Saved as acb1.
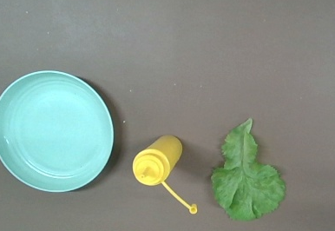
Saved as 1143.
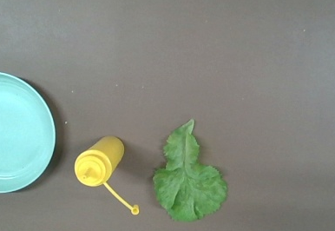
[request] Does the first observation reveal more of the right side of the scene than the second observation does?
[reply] No.
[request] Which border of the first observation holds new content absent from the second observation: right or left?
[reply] Left.
